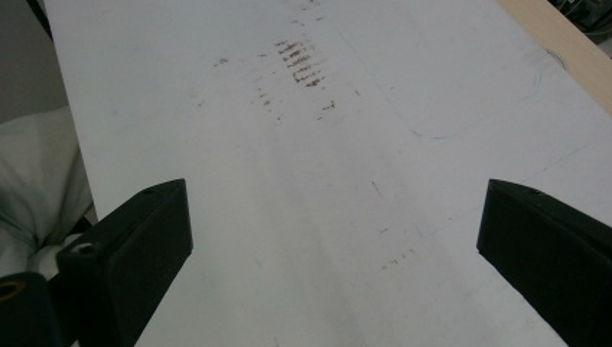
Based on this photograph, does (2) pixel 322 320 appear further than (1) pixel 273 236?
No

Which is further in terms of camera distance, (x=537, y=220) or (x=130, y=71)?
(x=130, y=71)

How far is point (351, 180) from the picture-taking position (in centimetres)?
29.2

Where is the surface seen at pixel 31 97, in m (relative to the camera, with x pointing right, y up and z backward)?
(-0.956, 0.262, -1.085)

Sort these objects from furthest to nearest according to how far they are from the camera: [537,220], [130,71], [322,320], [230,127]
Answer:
[130,71] > [230,127] > [322,320] > [537,220]

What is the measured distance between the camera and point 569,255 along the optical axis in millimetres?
66

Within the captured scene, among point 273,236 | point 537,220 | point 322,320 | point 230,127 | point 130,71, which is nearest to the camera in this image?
point 537,220

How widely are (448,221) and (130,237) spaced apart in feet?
0.89

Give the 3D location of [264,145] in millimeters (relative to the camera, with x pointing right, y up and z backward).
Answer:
(-39, 27, -305)

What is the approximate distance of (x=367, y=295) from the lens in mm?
254

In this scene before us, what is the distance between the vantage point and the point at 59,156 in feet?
1.44

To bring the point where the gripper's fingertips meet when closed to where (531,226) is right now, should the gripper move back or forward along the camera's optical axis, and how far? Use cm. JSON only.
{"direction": "back", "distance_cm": 3.7}

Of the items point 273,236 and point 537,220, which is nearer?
point 537,220

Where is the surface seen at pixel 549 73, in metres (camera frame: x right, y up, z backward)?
(0.270, 0.111, -0.345)

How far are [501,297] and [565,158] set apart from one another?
0.16 metres

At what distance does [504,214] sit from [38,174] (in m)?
0.54

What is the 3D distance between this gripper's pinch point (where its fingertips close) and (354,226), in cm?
17.2

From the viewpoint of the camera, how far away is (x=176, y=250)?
0.275 feet

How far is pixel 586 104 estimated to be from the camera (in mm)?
330

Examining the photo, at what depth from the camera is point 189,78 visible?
333mm

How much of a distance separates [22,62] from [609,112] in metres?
1.62

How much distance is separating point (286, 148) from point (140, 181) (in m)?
0.14

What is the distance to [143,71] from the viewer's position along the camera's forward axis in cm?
33.6

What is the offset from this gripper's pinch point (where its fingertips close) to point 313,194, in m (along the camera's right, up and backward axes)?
(-0.001, -0.013, -0.174)

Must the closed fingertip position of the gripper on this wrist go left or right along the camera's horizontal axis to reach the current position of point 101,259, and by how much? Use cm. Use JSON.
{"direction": "left", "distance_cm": 4.7}

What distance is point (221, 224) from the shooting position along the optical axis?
274mm

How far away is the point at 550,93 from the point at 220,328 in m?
0.40
